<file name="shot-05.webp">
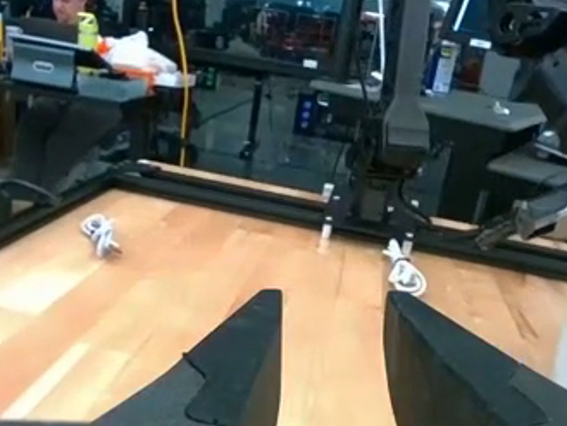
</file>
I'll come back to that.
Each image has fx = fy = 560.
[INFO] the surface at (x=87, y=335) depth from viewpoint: 43.8cm
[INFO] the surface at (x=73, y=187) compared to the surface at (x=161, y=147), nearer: The surface at (x=73, y=187)
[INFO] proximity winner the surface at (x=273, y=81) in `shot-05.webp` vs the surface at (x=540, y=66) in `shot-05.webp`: The surface at (x=540, y=66) in `shot-05.webp`
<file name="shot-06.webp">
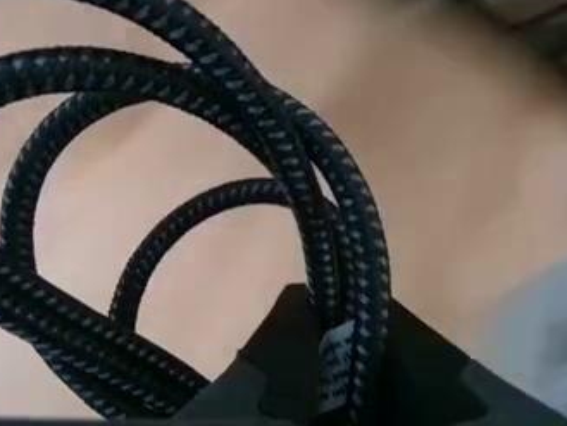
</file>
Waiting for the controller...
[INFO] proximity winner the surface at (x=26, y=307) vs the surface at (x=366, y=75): The surface at (x=26, y=307)
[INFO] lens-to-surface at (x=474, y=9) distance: 48.7cm
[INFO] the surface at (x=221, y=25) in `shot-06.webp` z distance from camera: 39.2cm
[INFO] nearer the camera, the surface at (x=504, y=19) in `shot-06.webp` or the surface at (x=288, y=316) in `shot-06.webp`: The surface at (x=288, y=316) in `shot-06.webp`
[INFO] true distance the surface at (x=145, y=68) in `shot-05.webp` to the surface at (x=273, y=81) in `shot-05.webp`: 138.0cm
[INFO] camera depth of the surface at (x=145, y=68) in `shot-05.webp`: 219.2cm
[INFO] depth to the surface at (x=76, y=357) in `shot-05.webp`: 40.6cm
